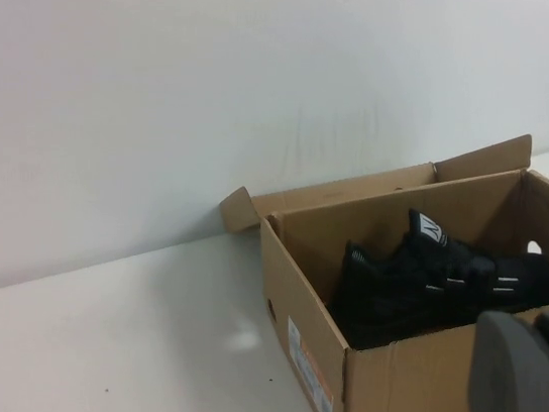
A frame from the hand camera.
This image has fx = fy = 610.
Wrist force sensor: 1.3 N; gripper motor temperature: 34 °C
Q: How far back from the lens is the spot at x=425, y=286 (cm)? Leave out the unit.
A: 59
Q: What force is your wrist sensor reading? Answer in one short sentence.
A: My wrist force sensor reads 1.3 N.
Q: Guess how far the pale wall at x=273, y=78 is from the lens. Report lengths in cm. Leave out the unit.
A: 72
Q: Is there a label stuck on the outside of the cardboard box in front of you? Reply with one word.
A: Yes
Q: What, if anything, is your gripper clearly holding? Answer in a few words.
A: Nothing that can be seen
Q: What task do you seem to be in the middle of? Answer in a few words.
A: Packing or unpacking a box
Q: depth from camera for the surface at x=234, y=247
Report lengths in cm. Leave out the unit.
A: 79
